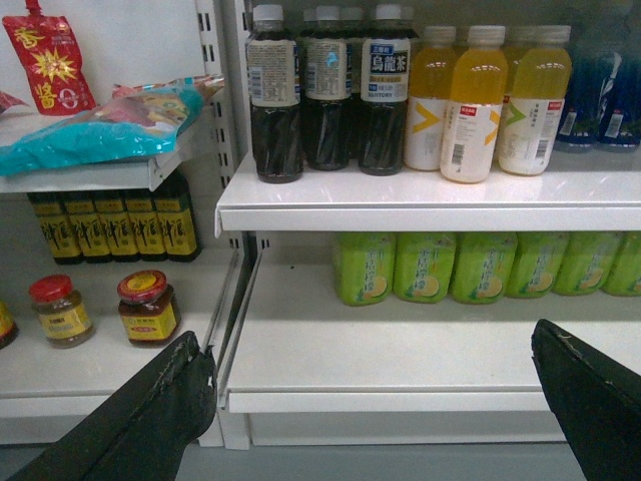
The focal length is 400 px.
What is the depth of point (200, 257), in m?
0.889
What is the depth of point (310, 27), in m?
0.552
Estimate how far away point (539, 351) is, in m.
0.098
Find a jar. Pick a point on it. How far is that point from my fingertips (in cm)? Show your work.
Where the fingertips would meet: pixel (362, 337), depth ≈ 10.0 cm
Jar: pixel (58, 305), depth ≈ 60.6 cm
Forward = object depth - fingertip depth = 60.6 - 10.0 = 50.6 cm
Right of the fingertips ≈ -41.4 cm
Down from the fingertips ≈ 6.7 cm
Total distance = √(forward² + right² + down²) = √(50.6² + (-41.4)² + 6.7²) = 65.7 cm
